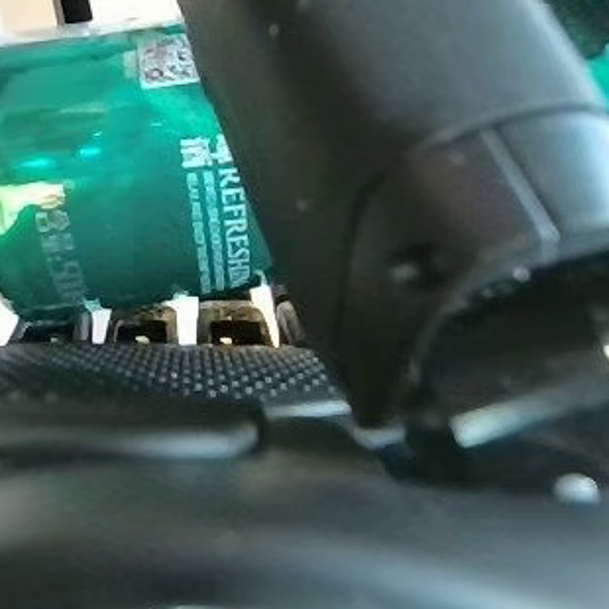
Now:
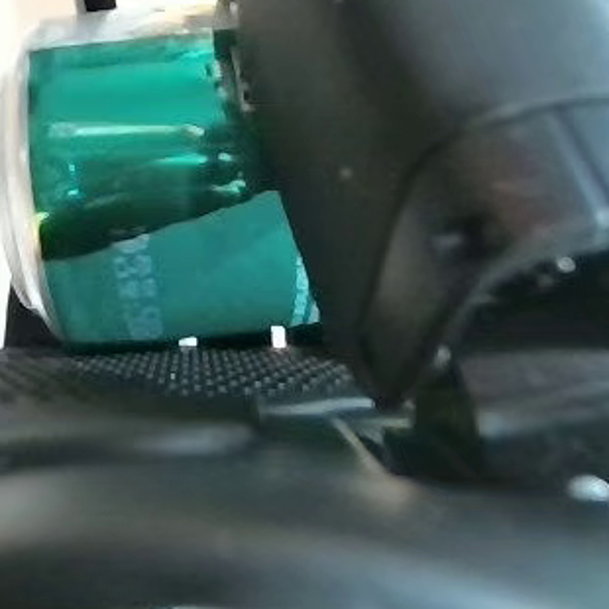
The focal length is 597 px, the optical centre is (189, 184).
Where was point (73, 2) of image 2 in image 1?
hidden
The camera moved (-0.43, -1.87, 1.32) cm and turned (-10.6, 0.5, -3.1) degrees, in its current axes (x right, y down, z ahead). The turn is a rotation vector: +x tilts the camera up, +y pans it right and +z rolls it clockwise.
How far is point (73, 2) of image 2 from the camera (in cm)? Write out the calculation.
In image 1: hidden, so can't triangulate
Estimated depth ≈ 32.7 cm
